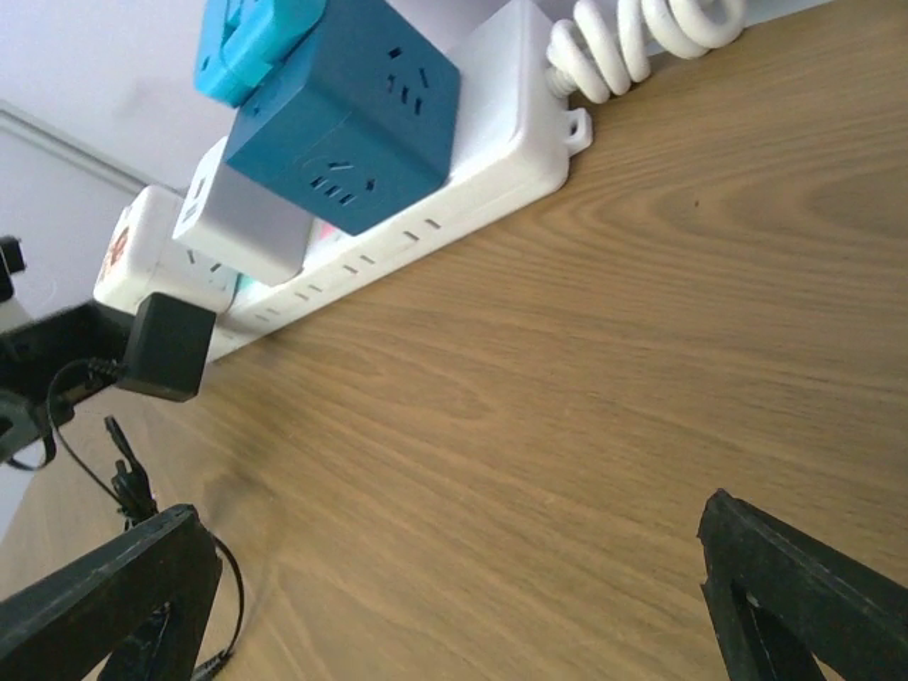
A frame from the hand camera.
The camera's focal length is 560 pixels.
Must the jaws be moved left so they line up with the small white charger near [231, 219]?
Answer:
Yes.
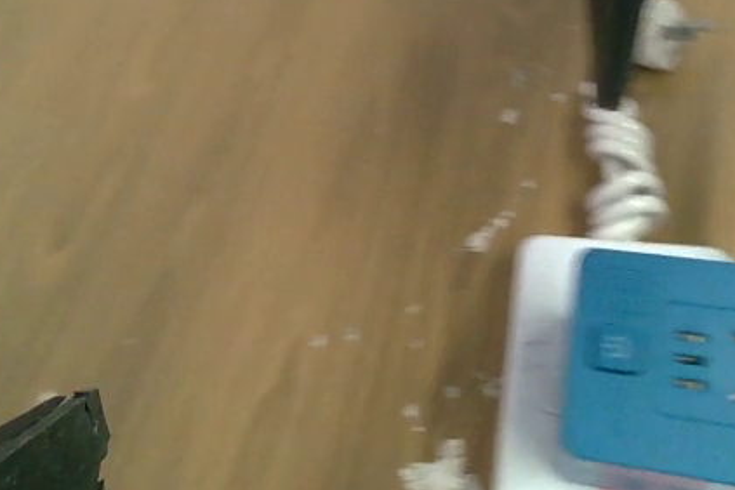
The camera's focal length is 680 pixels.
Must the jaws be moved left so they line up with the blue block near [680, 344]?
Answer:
No.
